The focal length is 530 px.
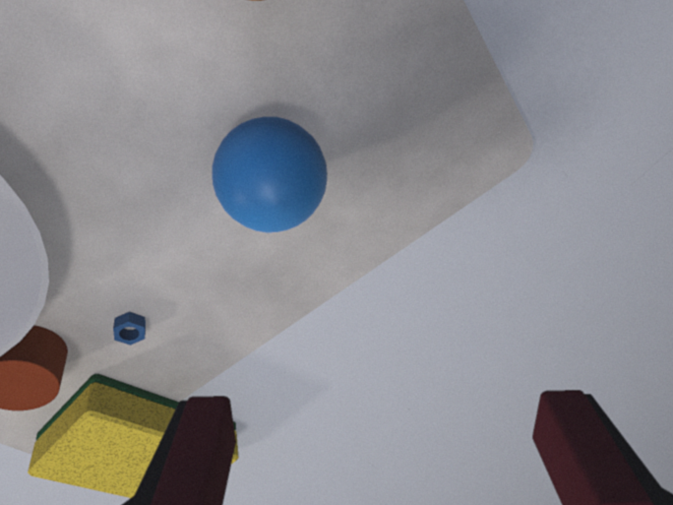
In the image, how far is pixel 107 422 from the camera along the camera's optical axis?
0.991 feet

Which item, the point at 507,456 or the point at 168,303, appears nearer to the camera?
the point at 168,303

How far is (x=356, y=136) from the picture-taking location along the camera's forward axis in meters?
0.257

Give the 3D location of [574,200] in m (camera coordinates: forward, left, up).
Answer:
(0.316, -0.141, 0.031)

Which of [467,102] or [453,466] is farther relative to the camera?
[453,466]

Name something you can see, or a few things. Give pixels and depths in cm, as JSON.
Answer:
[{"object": "nut", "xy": [127, 333], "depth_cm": 29.9}, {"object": "cylinder", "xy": [25, 372], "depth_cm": 27.0}, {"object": "sponge", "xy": [103, 437], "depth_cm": 30.9}, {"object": "ball", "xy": [270, 174], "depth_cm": 20.7}]

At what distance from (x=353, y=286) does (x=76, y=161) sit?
16.4 centimetres

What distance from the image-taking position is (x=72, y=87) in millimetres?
215

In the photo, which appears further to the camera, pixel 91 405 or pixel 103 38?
pixel 91 405

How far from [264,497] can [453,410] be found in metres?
0.176

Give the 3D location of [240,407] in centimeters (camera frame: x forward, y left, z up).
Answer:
(36.8, 6.7, -10.7)

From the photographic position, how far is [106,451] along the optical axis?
12.50 inches

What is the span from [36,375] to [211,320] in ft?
0.304

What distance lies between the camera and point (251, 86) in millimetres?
231

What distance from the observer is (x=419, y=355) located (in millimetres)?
376

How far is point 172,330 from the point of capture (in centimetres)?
30.9

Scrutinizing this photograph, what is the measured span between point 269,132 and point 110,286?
0.133 meters

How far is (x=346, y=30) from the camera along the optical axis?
225 millimetres
